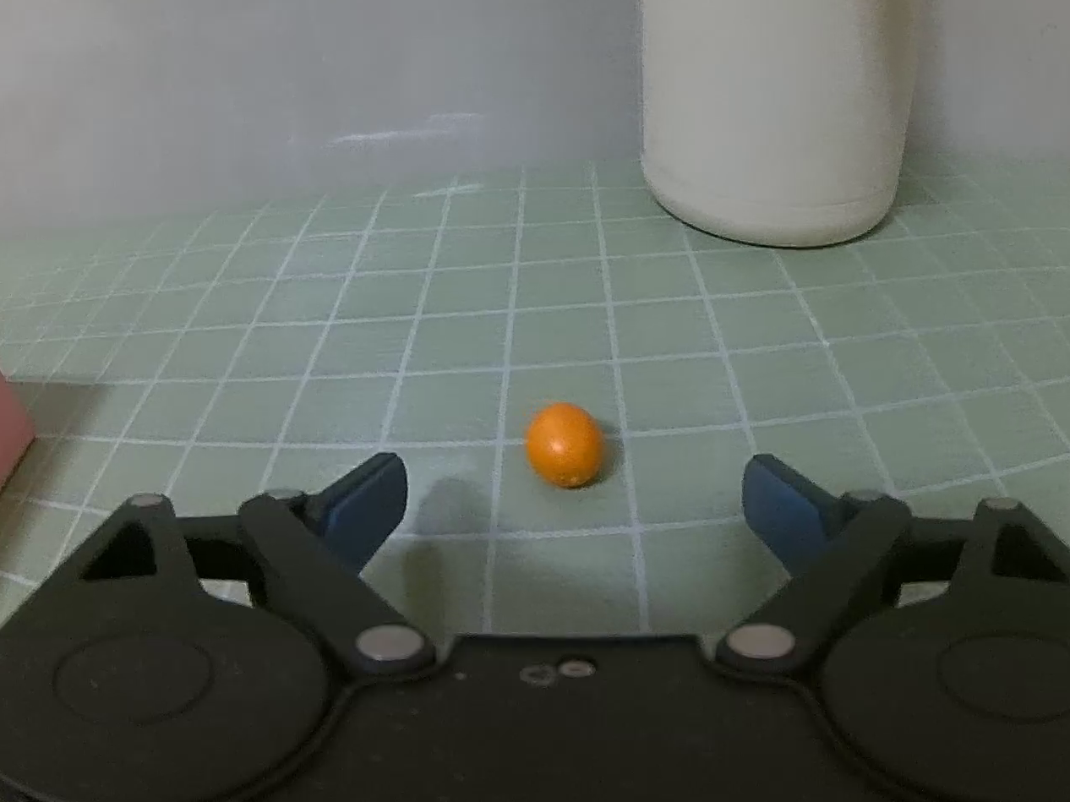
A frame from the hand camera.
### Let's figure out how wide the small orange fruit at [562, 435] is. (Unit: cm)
2.0 cm.

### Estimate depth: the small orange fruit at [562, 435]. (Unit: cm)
16.2 cm.

